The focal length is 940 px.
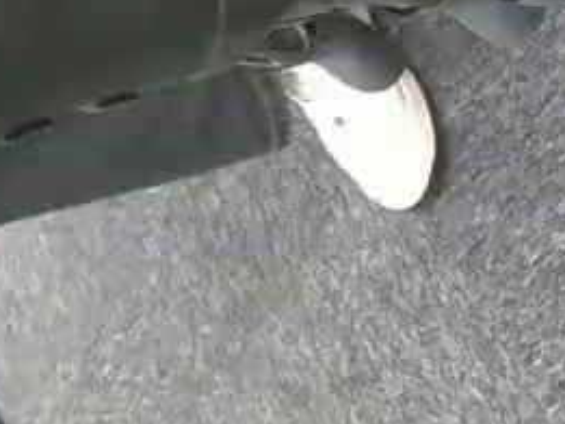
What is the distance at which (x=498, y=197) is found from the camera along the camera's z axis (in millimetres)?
489

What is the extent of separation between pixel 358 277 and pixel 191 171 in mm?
141

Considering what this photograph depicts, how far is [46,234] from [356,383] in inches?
12.63

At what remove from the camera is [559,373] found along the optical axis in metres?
0.46

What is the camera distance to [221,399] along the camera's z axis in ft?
2.15

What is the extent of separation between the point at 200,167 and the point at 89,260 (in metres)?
0.31

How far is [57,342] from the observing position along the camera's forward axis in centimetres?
78.8

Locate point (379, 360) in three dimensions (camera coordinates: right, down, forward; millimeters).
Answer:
(57, 87, 552)

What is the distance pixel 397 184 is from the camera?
51.8 cm

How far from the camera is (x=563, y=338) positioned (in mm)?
461

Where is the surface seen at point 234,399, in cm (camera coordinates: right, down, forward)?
(-3.0, 12.6, 64.4)

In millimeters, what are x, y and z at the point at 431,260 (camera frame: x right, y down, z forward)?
(83, 26, 521)

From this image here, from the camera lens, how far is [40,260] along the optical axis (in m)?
0.80

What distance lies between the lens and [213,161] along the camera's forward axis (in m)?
0.47

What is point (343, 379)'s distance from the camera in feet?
1.88
